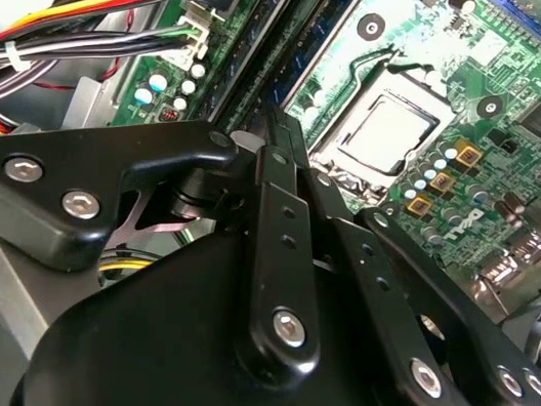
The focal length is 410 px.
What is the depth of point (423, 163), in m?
0.21
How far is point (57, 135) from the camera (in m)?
0.09
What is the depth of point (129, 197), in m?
0.10
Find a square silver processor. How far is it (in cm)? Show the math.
Pixel: (396, 118)
Endpoints: (349, 173), (422, 84)
Apparent size = sqrt((422 - 349)^2 + (173 - 84)^2) = 115 px
Actual size: about 5.5 cm
Distance = focal length * actual size / apparent size = 410 * 5.5 / 115 = 19.6 cm
